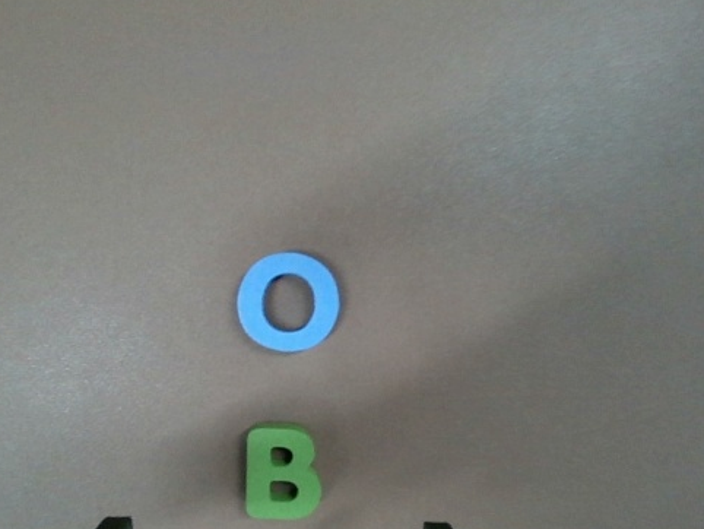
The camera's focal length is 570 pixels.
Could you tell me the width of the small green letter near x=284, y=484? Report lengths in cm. 2.3 centimeters.
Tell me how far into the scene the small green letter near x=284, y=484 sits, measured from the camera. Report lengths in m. 0.197 meters.
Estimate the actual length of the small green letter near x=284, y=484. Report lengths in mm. 33 millimeters.
